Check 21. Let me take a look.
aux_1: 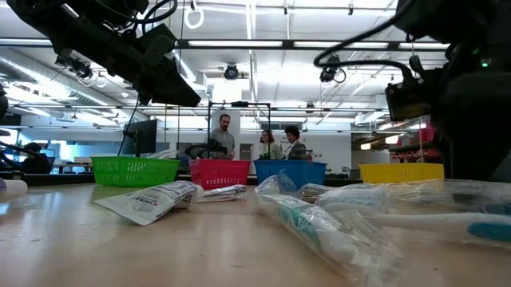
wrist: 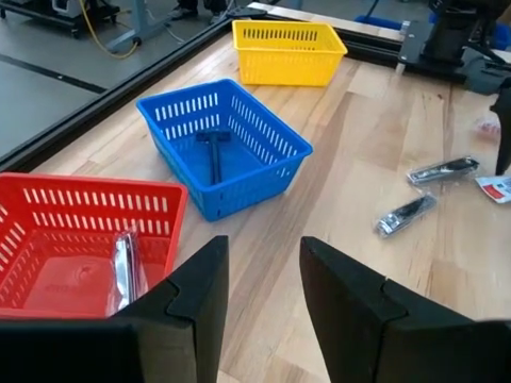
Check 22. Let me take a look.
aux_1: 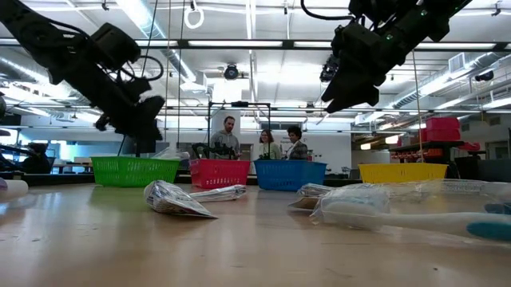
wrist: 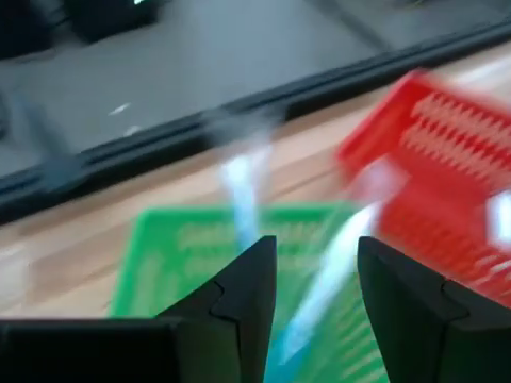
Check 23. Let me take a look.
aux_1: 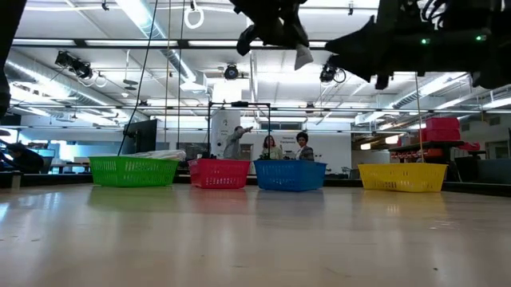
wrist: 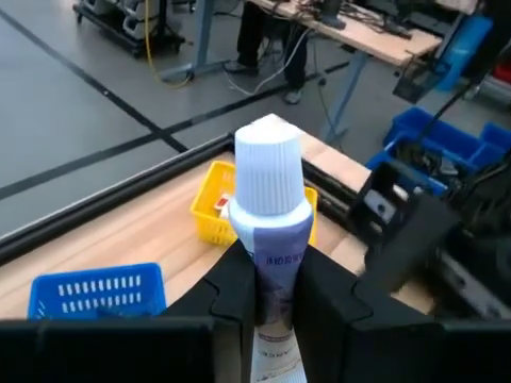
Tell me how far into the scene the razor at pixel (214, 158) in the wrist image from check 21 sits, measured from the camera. ~353 millimeters
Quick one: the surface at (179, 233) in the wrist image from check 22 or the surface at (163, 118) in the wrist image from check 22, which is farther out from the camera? the surface at (163, 118) in the wrist image from check 22
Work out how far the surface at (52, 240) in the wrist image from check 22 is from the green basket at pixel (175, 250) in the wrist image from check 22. ~100 millimeters
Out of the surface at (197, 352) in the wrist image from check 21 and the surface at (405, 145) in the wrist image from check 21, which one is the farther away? the surface at (405, 145) in the wrist image from check 21
